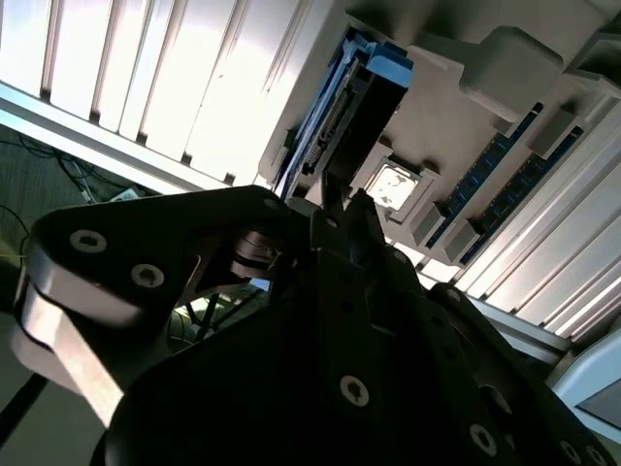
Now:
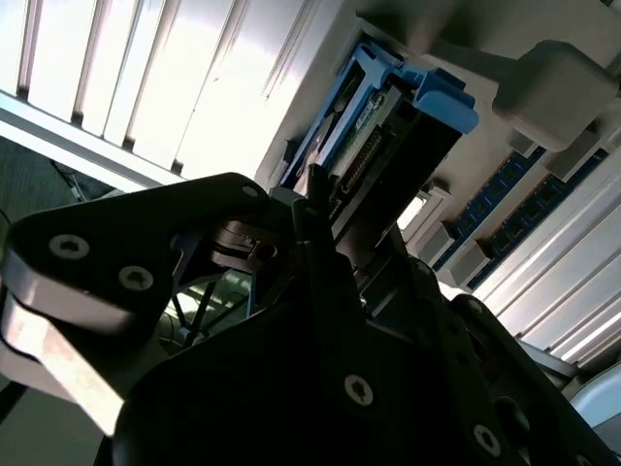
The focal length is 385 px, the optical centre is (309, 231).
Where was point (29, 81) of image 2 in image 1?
[51, 83]
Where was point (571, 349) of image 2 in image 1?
[565, 324]
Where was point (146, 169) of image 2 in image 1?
[158, 161]
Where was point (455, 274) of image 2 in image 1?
[449, 250]
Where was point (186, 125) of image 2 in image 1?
[194, 119]
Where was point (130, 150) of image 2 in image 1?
[143, 144]
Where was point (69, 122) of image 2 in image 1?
[87, 120]
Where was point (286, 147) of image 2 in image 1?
[286, 135]
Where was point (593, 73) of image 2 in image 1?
[539, 52]
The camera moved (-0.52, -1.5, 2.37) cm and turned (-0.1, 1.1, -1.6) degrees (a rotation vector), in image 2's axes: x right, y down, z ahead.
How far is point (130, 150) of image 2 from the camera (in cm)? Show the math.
In image 1: (143, 144)
Lens distortion: small
Corrected for the turn = (143, 144) rotated by (0.1, -1.1, 1.6) degrees = (137, 138)
Disparity in y = 138 − 150 = -12 px
Pixels from centre = 138 − 231 = -93 px
Depth = (focal length × move down − pixels from centre × move ahead) / disparity = (385 × (-1.5) − (-93) × 2.37) / (-12) = (-577.5 − (-220.41)) / (-12) = -357.09 / (-12) = 29.8 cm
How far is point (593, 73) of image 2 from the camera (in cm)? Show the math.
In image 1: (539, 52)
Lens distortion: small
Corrected for the turn = (539, 52) rotated by (0.1, -1.1, 1.6) degrees = (534, 60)
Disparity in x = 534 − 593 = -59 px
Pixels from centre = 534 − 309 = 225 px
Depth = (focal length × move right − pixels from centre × move ahead) / disparity = (385 × (-0.52) − 225 × 2.37) / (-59) = (-200.2 − 533.25) / (-59) = -733.45 / (-59) = 12.4 cm
